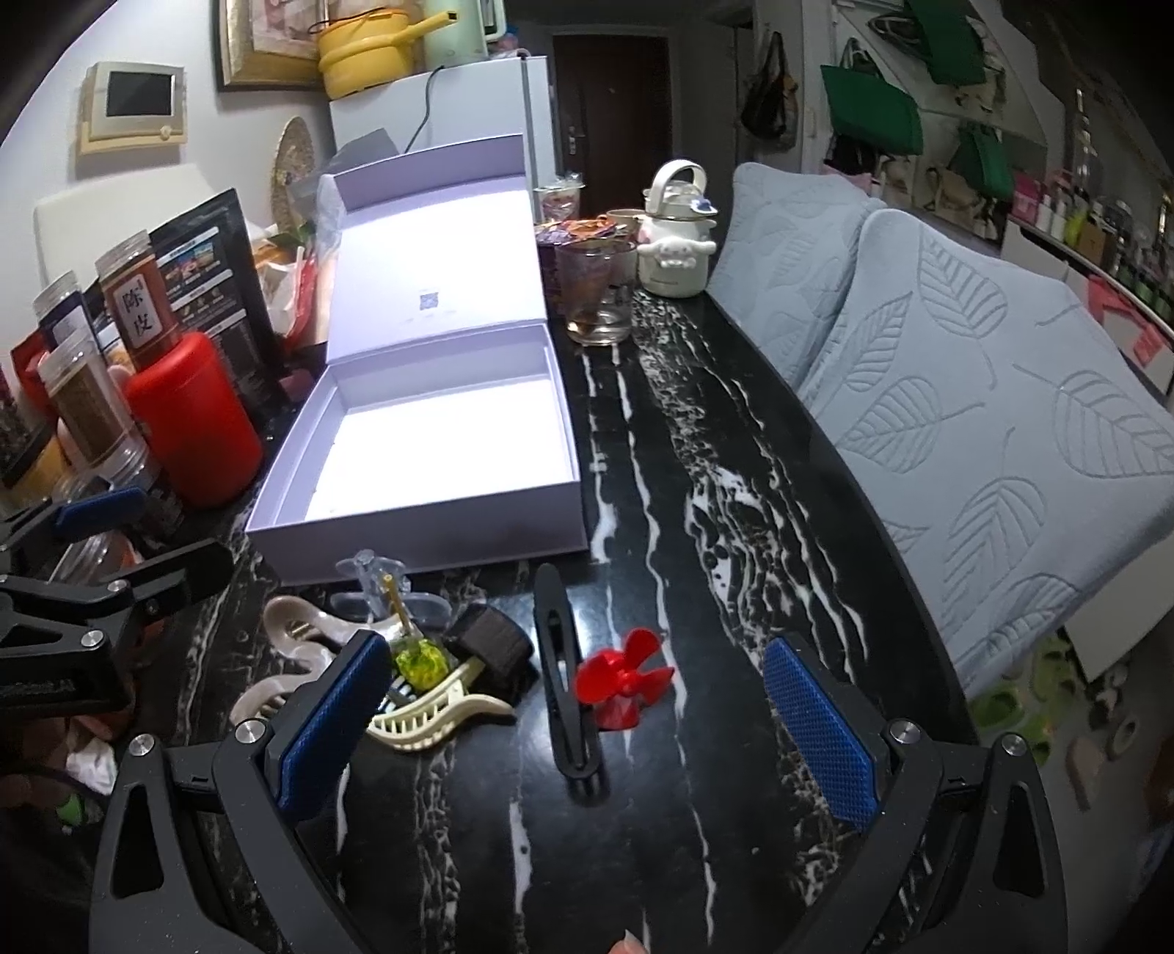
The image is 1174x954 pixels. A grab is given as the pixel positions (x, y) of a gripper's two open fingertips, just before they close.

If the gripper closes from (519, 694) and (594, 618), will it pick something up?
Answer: No

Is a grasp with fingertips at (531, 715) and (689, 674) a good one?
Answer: Yes

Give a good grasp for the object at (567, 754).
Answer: [[534, 751], [671, 656]]

